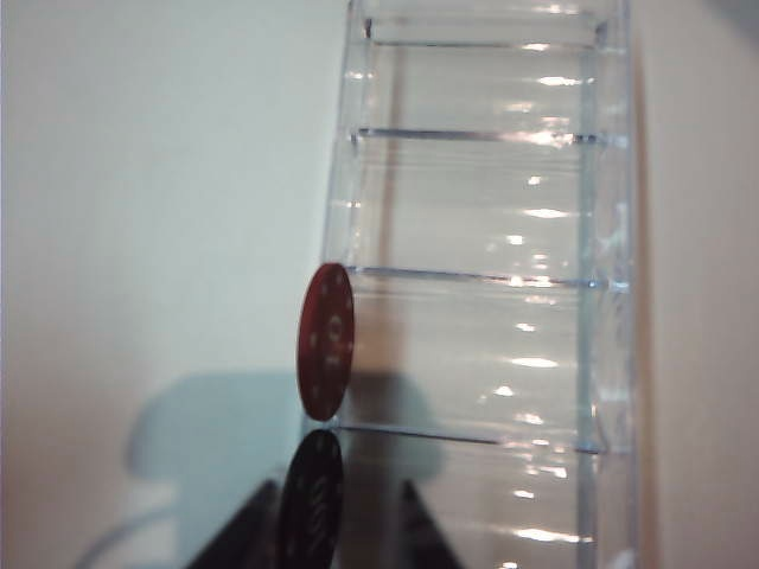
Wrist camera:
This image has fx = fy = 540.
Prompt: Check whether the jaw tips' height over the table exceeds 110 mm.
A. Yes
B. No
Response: B

